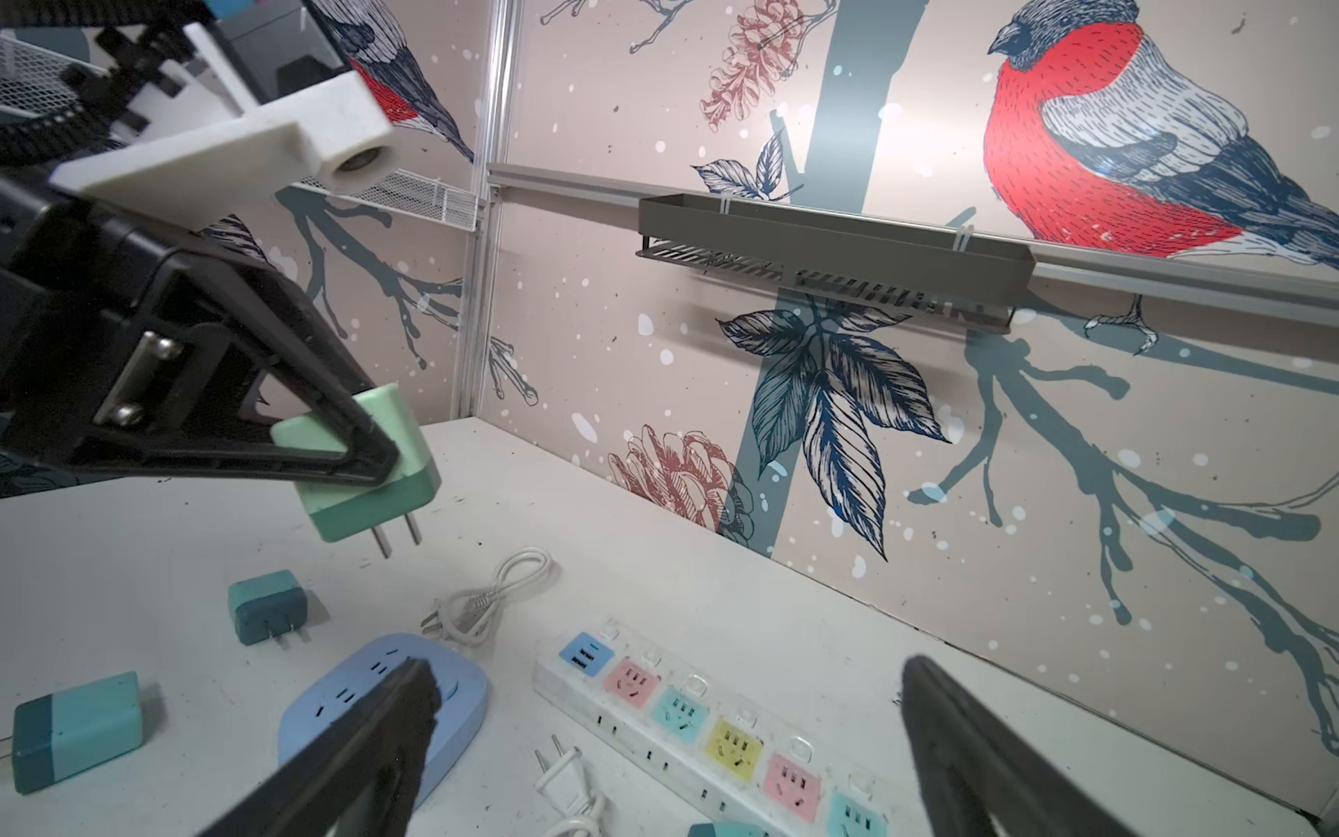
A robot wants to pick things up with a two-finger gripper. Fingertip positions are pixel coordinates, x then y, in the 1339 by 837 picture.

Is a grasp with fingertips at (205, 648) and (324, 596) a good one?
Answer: Yes

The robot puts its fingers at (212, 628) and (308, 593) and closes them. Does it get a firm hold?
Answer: Yes

